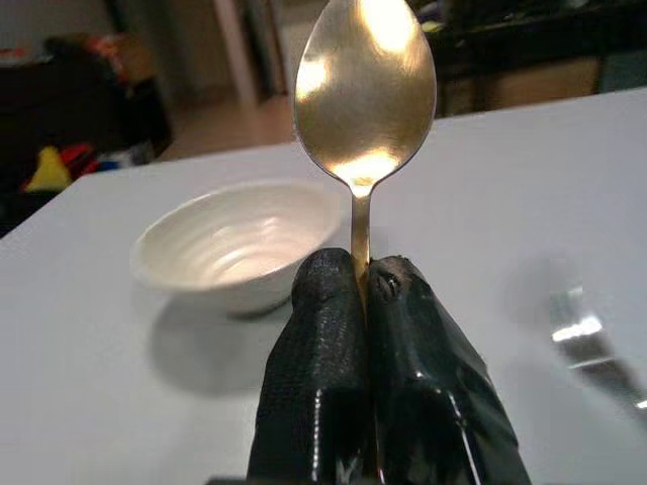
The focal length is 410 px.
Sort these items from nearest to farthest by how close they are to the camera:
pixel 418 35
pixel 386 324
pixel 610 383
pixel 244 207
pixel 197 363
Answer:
pixel 386 324, pixel 418 35, pixel 610 383, pixel 197 363, pixel 244 207

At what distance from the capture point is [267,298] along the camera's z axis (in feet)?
0.875

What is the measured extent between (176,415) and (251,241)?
0.151 metres

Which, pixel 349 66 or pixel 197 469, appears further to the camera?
pixel 197 469

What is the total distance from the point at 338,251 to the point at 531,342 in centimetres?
19.4

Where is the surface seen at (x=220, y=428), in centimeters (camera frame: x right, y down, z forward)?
(-5.9, 10.7, 23.3)

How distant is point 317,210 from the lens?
12.98 inches

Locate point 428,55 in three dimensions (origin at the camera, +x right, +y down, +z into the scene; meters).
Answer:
(0.028, -0.050, 0.109)

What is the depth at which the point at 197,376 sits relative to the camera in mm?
268

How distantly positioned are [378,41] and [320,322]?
83mm

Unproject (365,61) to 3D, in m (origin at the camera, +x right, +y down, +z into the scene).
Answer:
(0.011, -0.050, 0.112)

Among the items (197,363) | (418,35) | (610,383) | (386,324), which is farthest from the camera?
(197,363)

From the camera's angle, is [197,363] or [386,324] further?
[197,363]

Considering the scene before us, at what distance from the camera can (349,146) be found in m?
0.115

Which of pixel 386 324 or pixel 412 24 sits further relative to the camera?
pixel 412 24

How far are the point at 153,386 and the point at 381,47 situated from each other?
0.250 meters

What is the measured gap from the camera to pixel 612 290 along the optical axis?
0.266 m

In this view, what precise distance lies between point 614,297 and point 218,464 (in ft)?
0.853

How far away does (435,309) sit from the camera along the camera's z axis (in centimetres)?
7.1

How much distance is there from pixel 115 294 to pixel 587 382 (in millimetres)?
360

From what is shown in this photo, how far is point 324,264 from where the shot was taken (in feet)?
0.301

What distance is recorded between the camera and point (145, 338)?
0.306 m

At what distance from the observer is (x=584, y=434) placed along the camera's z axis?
0.635 feet
